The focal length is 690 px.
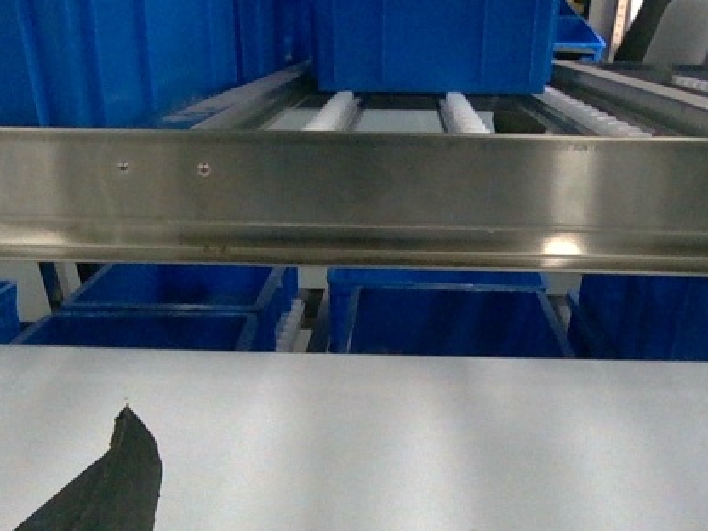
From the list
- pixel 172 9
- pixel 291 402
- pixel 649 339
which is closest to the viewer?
pixel 291 402

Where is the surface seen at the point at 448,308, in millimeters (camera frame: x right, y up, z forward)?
(165, -76, 1190)

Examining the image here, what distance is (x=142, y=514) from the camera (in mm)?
92

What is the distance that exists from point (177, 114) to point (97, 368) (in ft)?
0.796

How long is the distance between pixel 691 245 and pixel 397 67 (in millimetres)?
536

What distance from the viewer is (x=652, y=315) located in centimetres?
83.3

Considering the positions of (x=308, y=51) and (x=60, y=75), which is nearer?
(x=60, y=75)

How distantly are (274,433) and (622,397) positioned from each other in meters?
0.264

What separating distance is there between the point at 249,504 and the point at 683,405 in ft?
1.079

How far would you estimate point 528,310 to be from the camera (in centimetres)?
117.2

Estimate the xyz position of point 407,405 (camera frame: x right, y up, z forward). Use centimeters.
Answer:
(4.0, -10.5, 50.7)

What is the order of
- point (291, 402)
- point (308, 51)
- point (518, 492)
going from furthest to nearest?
point (308, 51) → point (291, 402) → point (518, 492)

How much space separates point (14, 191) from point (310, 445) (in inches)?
10.77

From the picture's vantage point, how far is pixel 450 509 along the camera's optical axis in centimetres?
41.6

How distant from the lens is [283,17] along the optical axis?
1.017 meters

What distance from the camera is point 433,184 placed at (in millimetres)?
491

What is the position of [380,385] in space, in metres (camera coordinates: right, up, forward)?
(0.020, -0.093, 0.529)

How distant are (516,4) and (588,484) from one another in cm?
66.6

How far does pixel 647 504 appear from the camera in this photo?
0.416 meters

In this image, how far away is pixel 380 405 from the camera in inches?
19.97

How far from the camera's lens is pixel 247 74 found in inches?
36.78

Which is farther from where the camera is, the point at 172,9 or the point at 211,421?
the point at 172,9

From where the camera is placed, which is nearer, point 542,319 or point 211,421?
point 211,421
